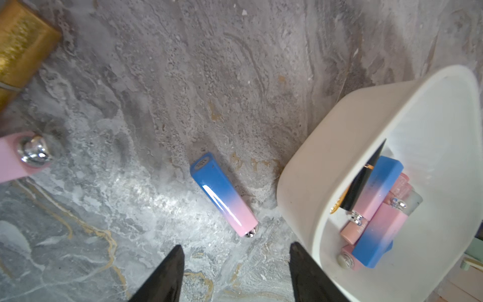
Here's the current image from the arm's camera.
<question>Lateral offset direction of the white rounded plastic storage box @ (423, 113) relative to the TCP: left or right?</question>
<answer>right</answer>
